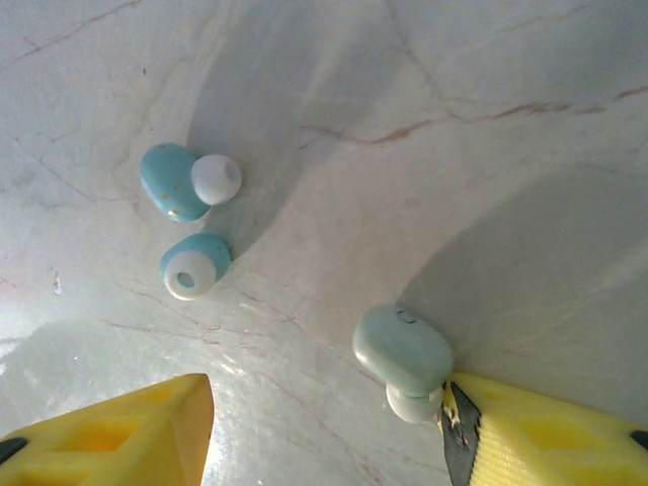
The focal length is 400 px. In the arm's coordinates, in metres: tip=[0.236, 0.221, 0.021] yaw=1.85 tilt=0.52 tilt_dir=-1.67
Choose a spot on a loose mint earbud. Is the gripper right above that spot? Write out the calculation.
Loose mint earbud: pixel (402, 351)
Spot straight below the gripper: (348, 366)
Error right in the image ≈ 0.017 m
Error up in the image ≈ 0.014 m
Image right, in the arm's axes = (cos(yaw), sin(yaw)) = (cos(1.85), sin(1.85)) = (-0.276, 0.961)
Image up, in the arm's axes = (-sin(yaw), cos(yaw)) = (-0.961, -0.276)
Move = error right × image right + error up × image up = 0.017 × (-0.276, 0.961) + 0.014 × (-0.961, -0.276) = (-0.018, 0.012) m
Goal = tip + move = (0.236, 0.221) + (-0.018, 0.012) = (0.218, 0.233) m
Distance to move = √((-0.018)² + 0.012²) = 0.022 m
Lined up (within 0.02 m)? 0.022 ≥ 0.02, so no
